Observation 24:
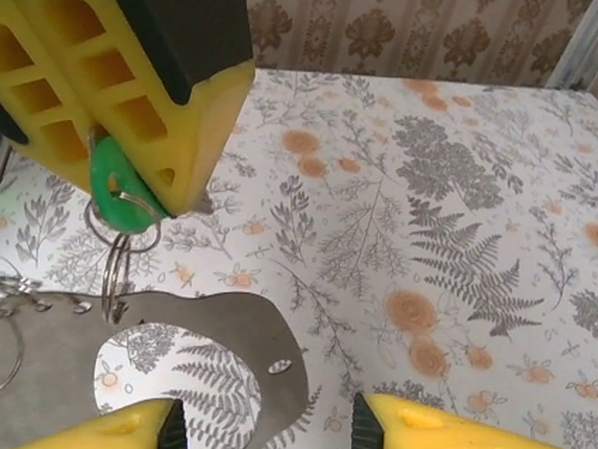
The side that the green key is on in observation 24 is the left.
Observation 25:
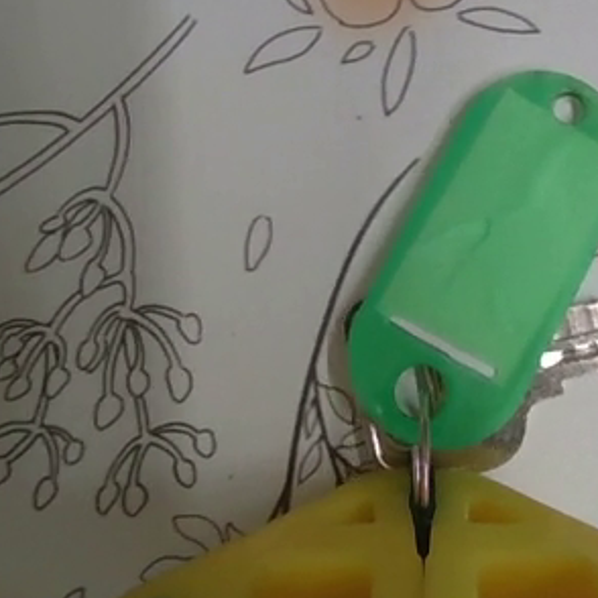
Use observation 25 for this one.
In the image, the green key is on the right.
